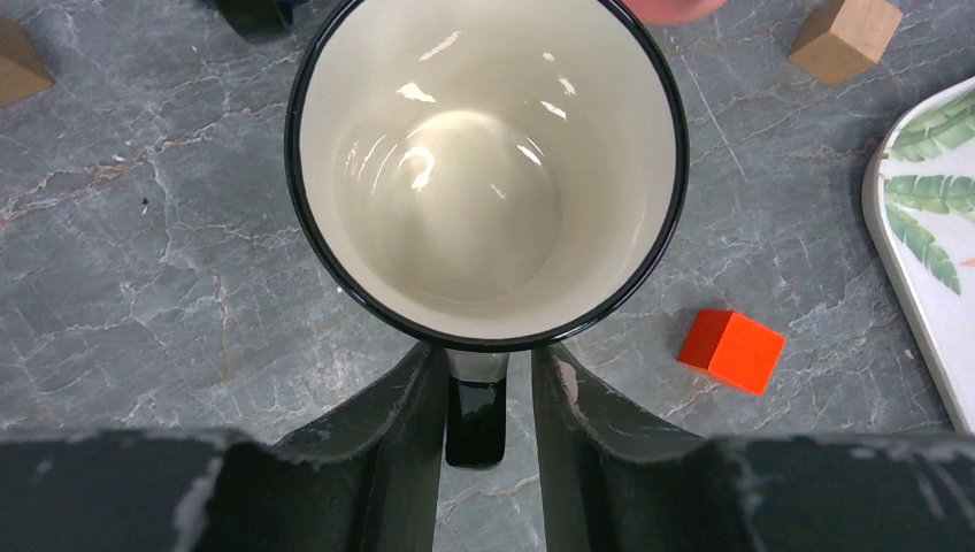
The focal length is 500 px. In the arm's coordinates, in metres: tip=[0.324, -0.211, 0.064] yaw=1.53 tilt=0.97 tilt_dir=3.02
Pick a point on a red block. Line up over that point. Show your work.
Red block: at (732, 347)
Spot straight below the gripper: (489, 339)
Offset right in the picture ≈ 0.095 m
Offset up in the picture ≈ -0.005 m
Picture right, in the arm's axes = (cos(yaw), sin(yaw)) = (cos(1.53), sin(1.53)) = (0.041, 0.999)
Picture up, in the arm's axes = (-sin(yaw), cos(yaw)) = (-0.999, 0.041)
Move = offset right × picture right + offset up × picture up = 0.095 × (0.041, 0.999) + (-0.005) × (-0.999, 0.041) = (0.009, 0.095) m
New position = tip + move = (0.324, -0.211) + (0.009, 0.095) = (0.333, -0.116) m
Length of the move = √(0.009² + 0.095²) = 0.095 m
Already lined up (within 0.02 m)? 0.095 ≥ 0.02, so no
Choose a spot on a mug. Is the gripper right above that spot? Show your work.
Mug: at (485, 132)
Spot straight below the gripper: (489, 339)
Offset right in the picture ≈ -0.002 m
Offset up in the picture ≈ 0.057 m
Picture right, in the arm's axes = (cos(yaw), sin(yaw)) = (cos(1.53), sin(1.53)) = (0.041, 0.999)
Picture up, in the arm's axes = (-sin(yaw), cos(yaw)) = (-0.999, 0.041)
Move = offset right × picture right + offset up × picture up = -0.002 × (0.041, 0.999) + 0.057 × (-0.999, 0.041) = (-0.057, 0.000) m
New position = tip + move = (0.324, -0.211) + (-0.057, 0.000) = (0.267, -0.211) m
Length of the move = √((-0.057)² + 0.000²) = 0.057 m
Lined up (within 0.02 m)? 0.057 ≥ 0.02, so no
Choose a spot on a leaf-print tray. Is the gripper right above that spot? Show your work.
Leaf-print tray: at (919, 184)
Spot straight below the gripper: (489, 339)
Offset right in the picture ≈ 0.201 m
Offset up in the picture ≈ 0.065 m
Picture right, in the arm's axes = (cos(yaw), sin(yaw)) = (cos(1.53), sin(1.53)) = (0.041, 0.999)
Picture up, in the arm's axes = (-sin(yaw), cos(yaw)) = (-0.999, 0.041)
Move = offset right × picture right + offset up × picture up = 0.201 × (0.041, 0.999) + 0.065 × (-0.999, 0.041) = (-0.057, 0.203) m
New position = tip + move = (0.324, -0.211) + (-0.057, 0.203) = (0.267, -0.008) m
Length of the move = √((-0.057)² + 0.203²) = 0.211 m
Lined up (within 0.02 m)? 0.211 ≥ 0.02, so no
